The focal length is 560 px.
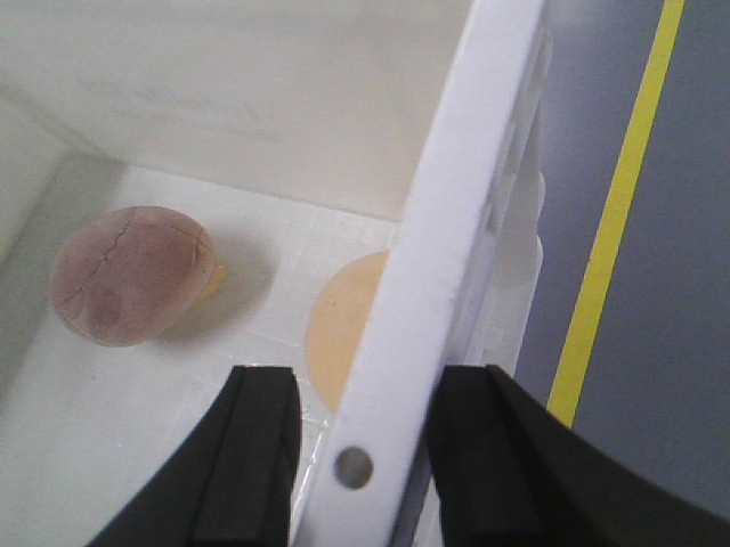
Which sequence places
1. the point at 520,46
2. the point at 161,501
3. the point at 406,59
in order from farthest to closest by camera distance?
the point at 406,59
the point at 520,46
the point at 161,501

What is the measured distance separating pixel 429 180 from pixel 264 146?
8.98 inches

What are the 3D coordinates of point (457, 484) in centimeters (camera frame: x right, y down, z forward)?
(1.4, 3.5, 8.6)

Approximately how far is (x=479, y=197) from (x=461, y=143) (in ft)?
0.04

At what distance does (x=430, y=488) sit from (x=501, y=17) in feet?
0.32

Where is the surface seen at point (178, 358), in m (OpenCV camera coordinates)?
(-0.110, 0.062, 0.336)

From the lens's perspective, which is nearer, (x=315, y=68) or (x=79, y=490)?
(x=315, y=68)

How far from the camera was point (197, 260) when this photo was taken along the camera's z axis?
0.35 metres

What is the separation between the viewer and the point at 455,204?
10.6 centimetres

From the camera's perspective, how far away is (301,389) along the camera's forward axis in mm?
338

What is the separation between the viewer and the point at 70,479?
1.118 feet

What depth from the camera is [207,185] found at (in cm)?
37.3

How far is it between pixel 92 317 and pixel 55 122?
16.3 centimetres

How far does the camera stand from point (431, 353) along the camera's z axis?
0.10 meters

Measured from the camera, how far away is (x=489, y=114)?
4.36 inches

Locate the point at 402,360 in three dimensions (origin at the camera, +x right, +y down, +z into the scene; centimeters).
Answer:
(0.6, 1.8, 9.7)

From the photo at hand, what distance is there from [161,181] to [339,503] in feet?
1.10

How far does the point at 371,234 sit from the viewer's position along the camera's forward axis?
1.143 feet

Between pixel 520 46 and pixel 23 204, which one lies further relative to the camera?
pixel 23 204

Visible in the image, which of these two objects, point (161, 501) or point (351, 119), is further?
point (351, 119)

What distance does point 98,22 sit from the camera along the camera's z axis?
0.27m

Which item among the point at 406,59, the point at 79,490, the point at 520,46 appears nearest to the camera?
the point at 520,46

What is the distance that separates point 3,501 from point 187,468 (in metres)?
0.35
